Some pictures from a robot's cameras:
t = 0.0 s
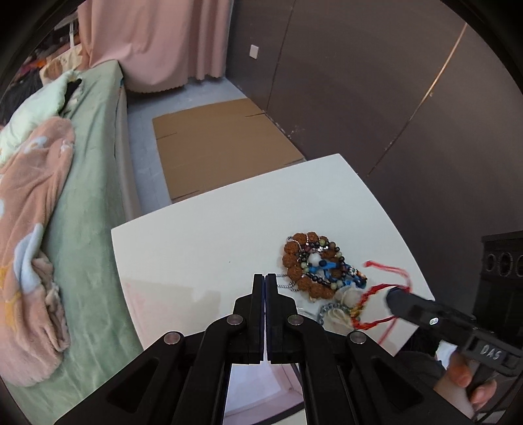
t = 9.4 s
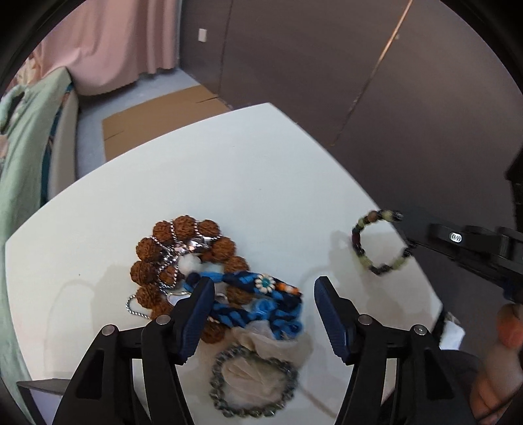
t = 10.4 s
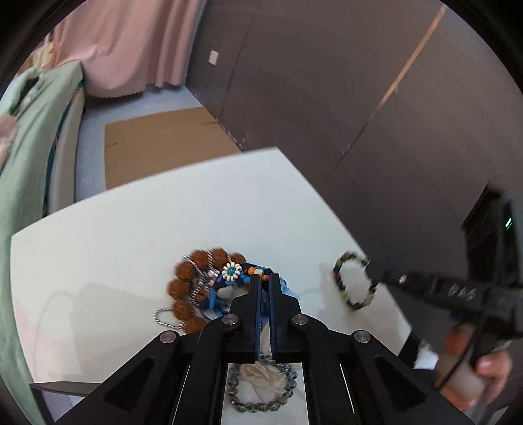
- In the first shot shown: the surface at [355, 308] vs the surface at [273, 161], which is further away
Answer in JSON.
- {"value": "surface at [273, 161]"}
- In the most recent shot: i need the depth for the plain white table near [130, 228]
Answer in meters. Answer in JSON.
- {"value_m": 0.171}
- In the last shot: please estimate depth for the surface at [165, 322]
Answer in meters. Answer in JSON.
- {"value_m": 0.141}
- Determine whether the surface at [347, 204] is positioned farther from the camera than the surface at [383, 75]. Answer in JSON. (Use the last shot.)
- {"value": true}
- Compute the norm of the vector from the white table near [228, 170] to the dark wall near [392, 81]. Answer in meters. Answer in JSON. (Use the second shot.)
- {"value_m": 0.470}
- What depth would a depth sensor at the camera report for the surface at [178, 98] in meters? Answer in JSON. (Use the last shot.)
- {"value_m": 1.121}
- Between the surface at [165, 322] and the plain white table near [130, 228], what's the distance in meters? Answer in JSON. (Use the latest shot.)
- {"value_m": 0.098}
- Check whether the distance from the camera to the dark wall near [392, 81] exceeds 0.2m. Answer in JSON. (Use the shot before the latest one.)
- {"value": true}
